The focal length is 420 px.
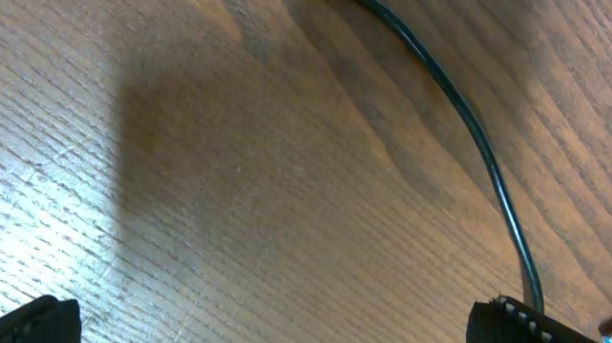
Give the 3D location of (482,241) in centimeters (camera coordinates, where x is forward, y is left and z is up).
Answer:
(18.4, -7.5, -3.0)

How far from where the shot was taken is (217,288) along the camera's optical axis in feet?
0.511

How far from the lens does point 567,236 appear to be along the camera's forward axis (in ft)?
0.645

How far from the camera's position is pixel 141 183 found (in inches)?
5.58

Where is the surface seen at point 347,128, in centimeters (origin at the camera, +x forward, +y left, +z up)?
(15.9, -1.5, 1.6)

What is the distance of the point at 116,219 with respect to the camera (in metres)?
0.141

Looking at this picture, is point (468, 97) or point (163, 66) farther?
point (468, 97)

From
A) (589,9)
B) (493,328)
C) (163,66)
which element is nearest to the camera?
(493,328)

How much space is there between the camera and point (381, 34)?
15.6 centimetres

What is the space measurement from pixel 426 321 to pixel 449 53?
11.2 cm

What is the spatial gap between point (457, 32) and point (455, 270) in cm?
9.7

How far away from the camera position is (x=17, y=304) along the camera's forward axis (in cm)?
13.7

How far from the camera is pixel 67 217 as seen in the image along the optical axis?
0.449ft

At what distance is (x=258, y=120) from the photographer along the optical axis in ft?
0.489

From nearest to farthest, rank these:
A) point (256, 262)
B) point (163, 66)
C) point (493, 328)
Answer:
1. point (493, 328)
2. point (163, 66)
3. point (256, 262)

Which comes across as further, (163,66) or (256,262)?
(256,262)

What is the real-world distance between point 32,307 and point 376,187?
121 mm

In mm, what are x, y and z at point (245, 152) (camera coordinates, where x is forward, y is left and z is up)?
(150, 22, 7)

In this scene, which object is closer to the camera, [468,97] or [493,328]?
[493,328]

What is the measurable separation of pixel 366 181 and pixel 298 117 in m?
0.037

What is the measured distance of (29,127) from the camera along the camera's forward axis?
0.129 metres

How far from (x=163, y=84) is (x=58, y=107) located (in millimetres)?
34

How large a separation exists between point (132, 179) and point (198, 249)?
1.35 inches
